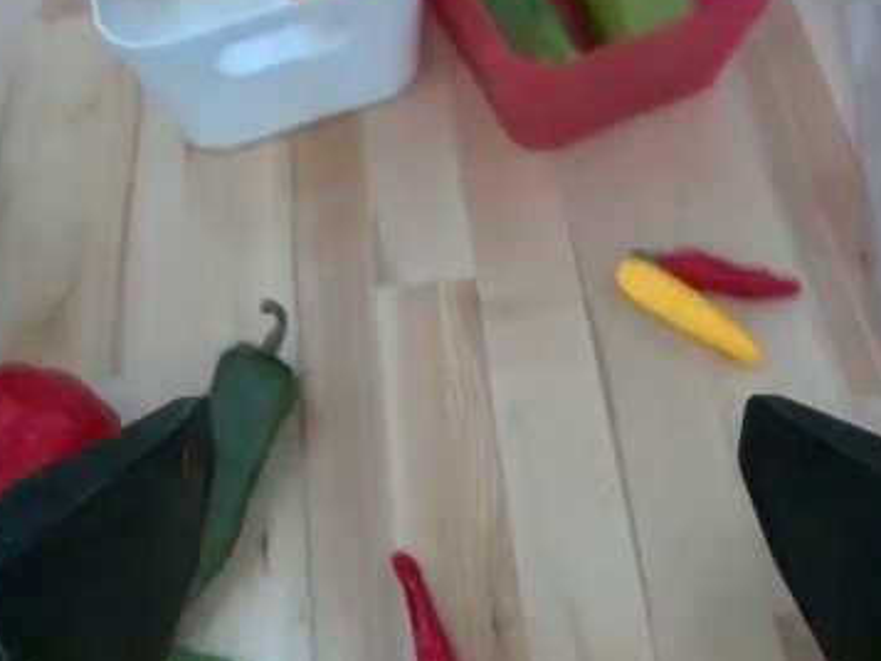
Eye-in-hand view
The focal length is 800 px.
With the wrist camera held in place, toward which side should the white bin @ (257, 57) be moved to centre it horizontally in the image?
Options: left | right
right
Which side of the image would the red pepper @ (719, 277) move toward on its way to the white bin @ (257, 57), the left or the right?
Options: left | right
left
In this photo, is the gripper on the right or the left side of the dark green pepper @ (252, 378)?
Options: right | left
right
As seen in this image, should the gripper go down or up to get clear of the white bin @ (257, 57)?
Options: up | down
down
